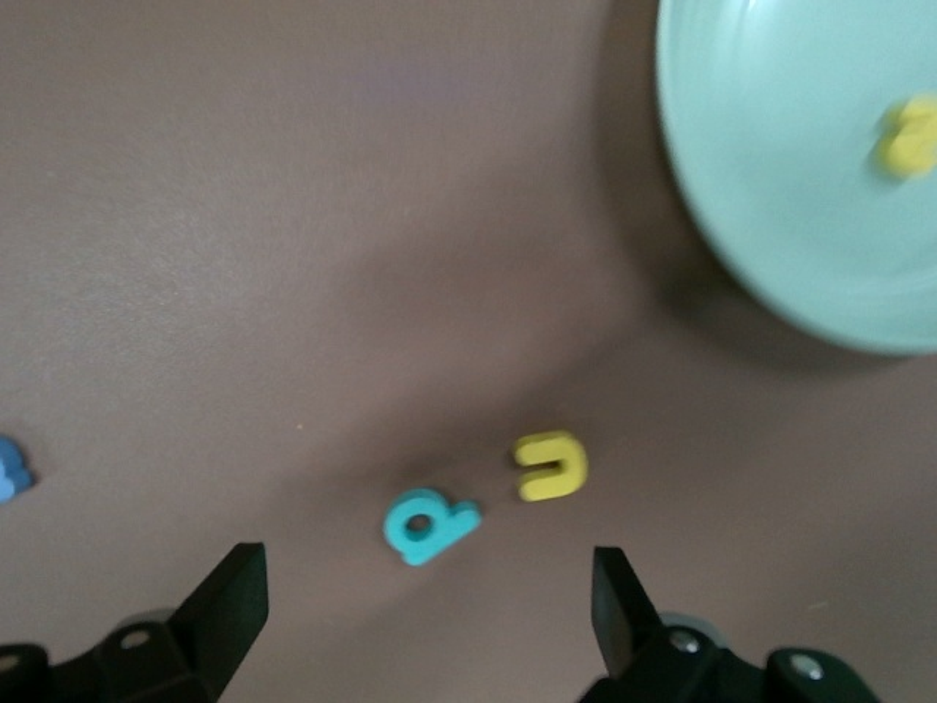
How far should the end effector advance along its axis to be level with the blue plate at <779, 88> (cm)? approx. 4.6 cm
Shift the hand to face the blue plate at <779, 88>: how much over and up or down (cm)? 11.7 cm to the right, 14.7 cm up
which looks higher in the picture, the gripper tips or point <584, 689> the gripper tips
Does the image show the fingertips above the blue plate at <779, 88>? no
